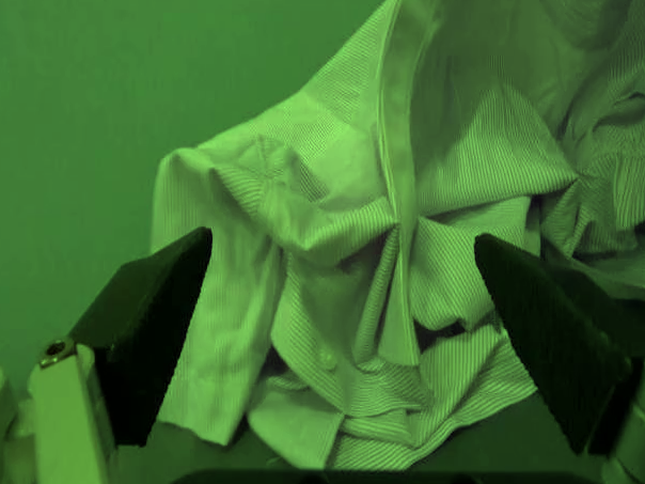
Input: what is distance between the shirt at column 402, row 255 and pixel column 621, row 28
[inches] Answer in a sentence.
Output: The Euclidean distance from the shirt at column 402, row 255 to pixel column 621, row 28 measures 8.4in.
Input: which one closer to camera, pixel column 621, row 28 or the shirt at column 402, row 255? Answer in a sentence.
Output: Looking at pixel column 621, row 28 and the shirt at column 402, row 255, what sits nearer the lens is the shirt at column 402, row 255.
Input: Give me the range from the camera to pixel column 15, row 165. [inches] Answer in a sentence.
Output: The scene depth at pixel column 15, row 165 is 14.5in.
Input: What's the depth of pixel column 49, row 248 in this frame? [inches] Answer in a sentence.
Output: Measured from the camera, pixel column 49, row 248 is 15.5in away.
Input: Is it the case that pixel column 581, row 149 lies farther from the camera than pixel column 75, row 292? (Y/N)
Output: N
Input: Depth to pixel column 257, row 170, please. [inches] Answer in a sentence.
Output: Pixel column 257, row 170 lies at roughly 9.3in from the camera.
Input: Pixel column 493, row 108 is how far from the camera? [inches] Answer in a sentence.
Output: The estimated depth of pixel column 493, row 108 from the camera is 9.9in.
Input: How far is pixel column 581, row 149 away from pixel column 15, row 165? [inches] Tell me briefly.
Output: Straight-line distance, pixel column 581, row 149 to pixel column 15, row 165: 21.3in.
